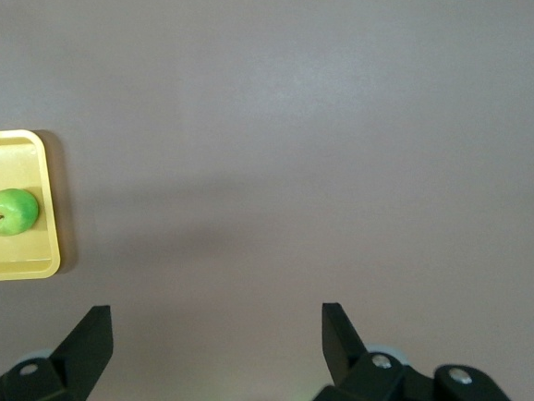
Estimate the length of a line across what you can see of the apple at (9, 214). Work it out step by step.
Physical size ≈ 7.6 cm
Edge pixels: (9, 188), (9, 235)
Apparent size = 235 − 188 = 47 px
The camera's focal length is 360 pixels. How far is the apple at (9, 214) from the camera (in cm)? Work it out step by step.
Distance = focal length × physical size / apparent size = 360 × 7.6 / 47 = 58.2 cm
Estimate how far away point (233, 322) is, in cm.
66.4
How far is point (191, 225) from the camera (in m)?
0.641
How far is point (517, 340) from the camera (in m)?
0.646
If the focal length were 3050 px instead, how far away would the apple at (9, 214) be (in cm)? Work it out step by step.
Distance = focal length × physical size / apparent size = 3050 × 7.6 / 47 = 493.2 cm
